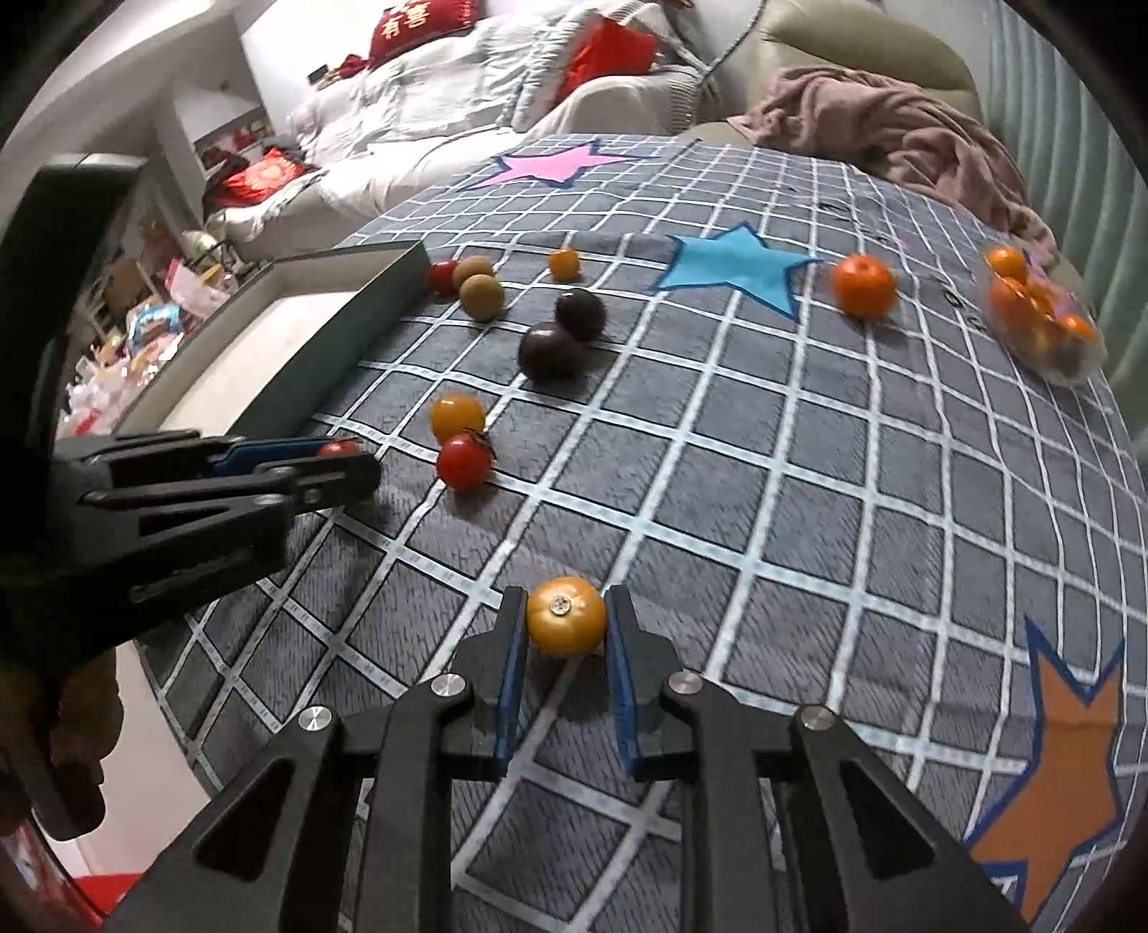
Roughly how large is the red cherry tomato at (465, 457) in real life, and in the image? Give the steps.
Actual size ≈ 2.1 cm
Endpoints: (451, 488), (475, 437)
Size in pixels = √((475 - 451)² + (488 - 437)²) = 56 px
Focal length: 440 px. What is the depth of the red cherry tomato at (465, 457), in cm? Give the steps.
Distance = focal length · actual size / size in pixels = 440 · 2.1 / 56 = 16.5 cm
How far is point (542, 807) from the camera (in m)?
0.10
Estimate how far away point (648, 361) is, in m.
0.19
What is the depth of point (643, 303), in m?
0.22
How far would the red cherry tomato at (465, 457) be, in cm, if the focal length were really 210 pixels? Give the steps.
Distance = focal length · actual size / size in pixels = 210 · 2.1 / 56 = 7.9 cm
